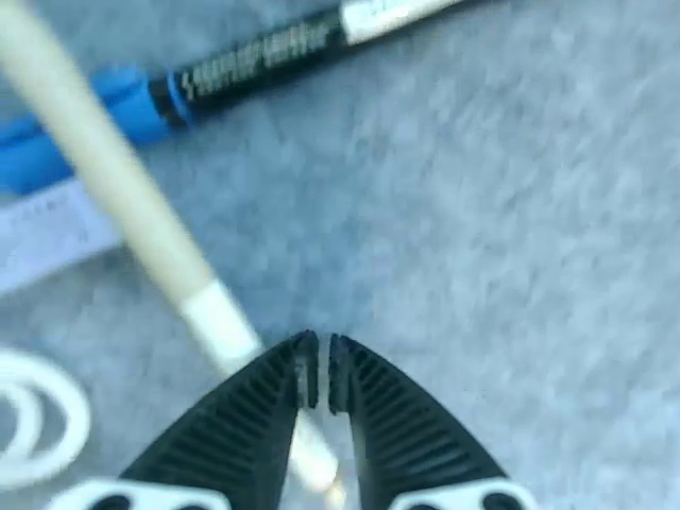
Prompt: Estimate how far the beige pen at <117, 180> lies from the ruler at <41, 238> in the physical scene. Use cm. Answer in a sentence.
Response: The distance from the ruler at <41, 238> to the beige pen at <117, 180> is 2.6 centimeters.

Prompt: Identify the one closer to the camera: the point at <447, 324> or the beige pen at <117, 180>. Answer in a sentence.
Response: The point at <447, 324> and the beige pen at <117, 180> differ in depth, and the closer of them is the beige pen at <117, 180>.

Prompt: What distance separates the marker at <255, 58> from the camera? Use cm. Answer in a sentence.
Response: The distance from the camera to the marker at <255, 58> is 9.5 centimeters.

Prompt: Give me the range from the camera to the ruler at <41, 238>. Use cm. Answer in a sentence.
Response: Relative to the camera, the ruler at <41, 238> sits at a depth of 9.7 centimeters.

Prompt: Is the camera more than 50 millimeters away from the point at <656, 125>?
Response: Yes

